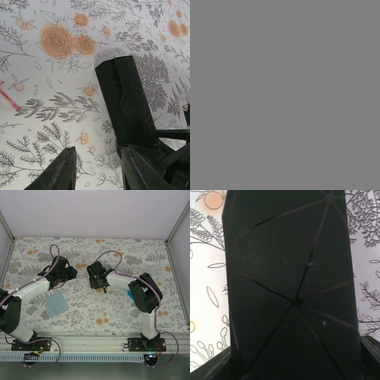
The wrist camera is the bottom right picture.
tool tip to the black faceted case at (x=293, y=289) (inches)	1.8
